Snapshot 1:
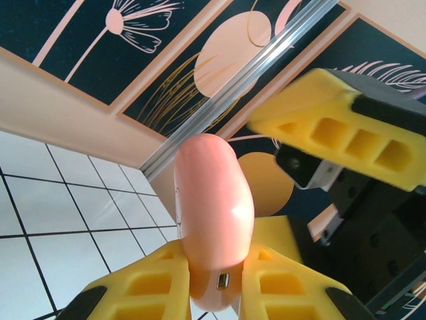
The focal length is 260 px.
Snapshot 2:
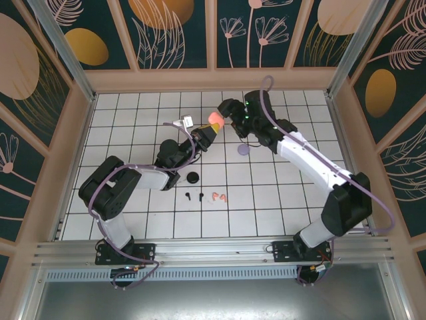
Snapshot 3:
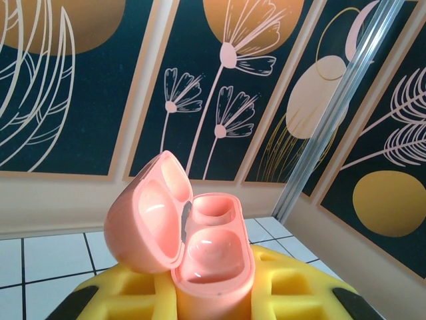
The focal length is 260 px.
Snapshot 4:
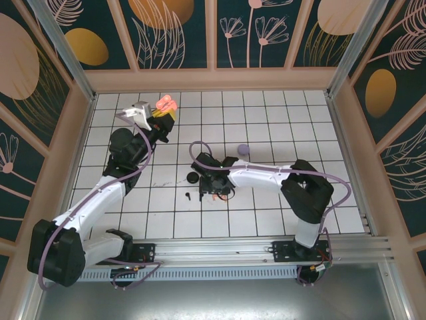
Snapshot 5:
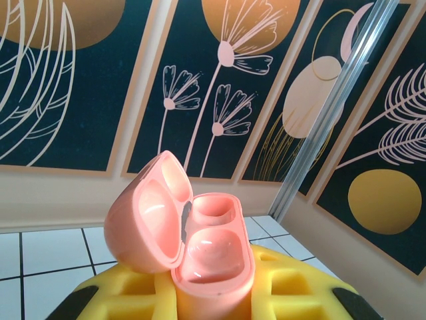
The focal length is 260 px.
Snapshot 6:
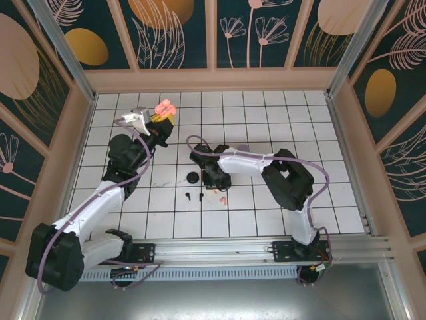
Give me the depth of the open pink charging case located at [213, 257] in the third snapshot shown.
I'd estimate 0.076 m.
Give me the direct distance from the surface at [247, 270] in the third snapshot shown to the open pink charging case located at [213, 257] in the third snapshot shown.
Close to 0.011 m.
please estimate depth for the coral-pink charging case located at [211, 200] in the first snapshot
Close to 0.072 m.
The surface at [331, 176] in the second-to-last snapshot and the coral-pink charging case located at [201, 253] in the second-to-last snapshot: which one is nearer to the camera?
That would be the coral-pink charging case located at [201, 253] in the second-to-last snapshot.
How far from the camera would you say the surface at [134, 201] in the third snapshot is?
Depth: 0.066 m.
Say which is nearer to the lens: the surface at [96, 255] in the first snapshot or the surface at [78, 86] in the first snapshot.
The surface at [96, 255] in the first snapshot is in front.
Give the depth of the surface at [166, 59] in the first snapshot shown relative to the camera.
0.558 m or so.
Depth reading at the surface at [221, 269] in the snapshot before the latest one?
Somewhere near 0.070 m.
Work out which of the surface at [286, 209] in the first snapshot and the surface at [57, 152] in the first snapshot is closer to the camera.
The surface at [57, 152] in the first snapshot is the nearer one.
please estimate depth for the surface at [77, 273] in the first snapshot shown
Estimated at 0.335 m.
